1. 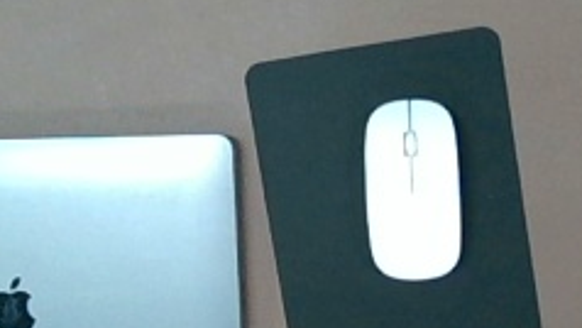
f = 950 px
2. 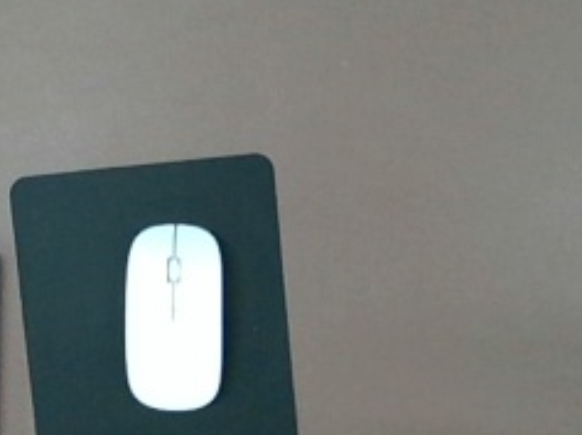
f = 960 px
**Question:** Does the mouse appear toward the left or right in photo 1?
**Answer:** Right

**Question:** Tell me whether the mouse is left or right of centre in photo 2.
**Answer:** Left

